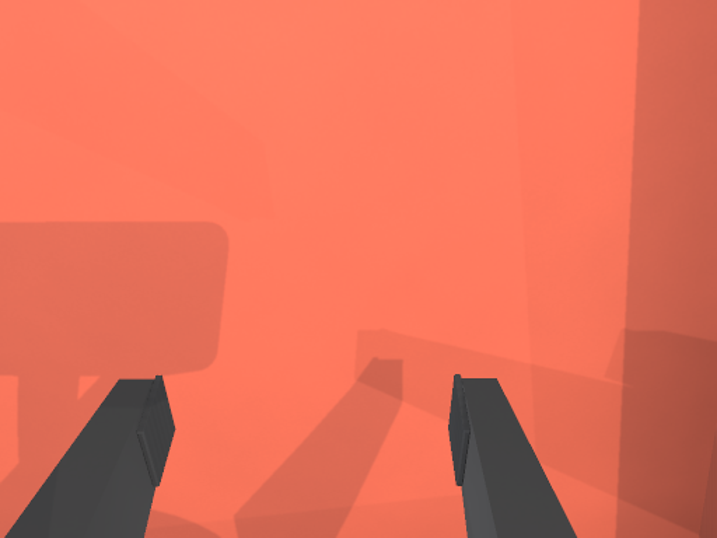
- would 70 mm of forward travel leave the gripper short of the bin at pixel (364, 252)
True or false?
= False
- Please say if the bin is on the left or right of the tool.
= right
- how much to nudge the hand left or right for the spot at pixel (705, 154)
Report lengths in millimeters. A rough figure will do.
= right by 83
